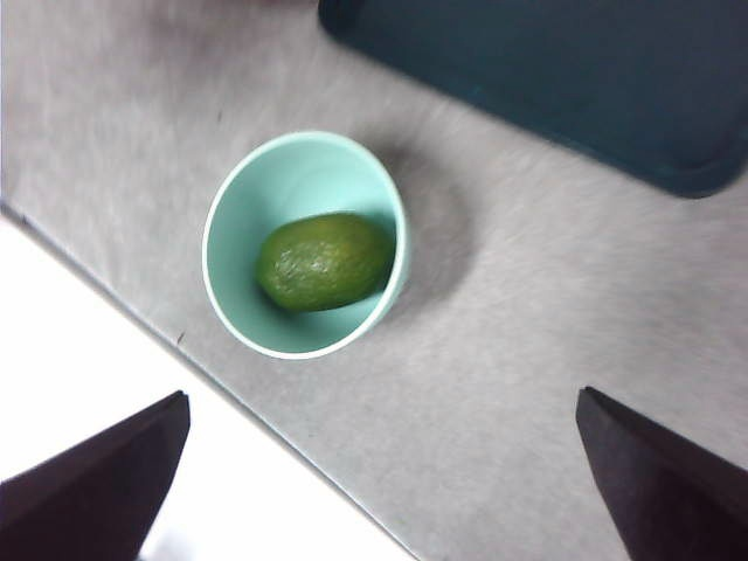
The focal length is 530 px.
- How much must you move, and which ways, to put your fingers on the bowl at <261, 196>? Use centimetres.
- 7.5 centimeters to the left, 0.3 centimeters up and 21.3 centimeters forward.
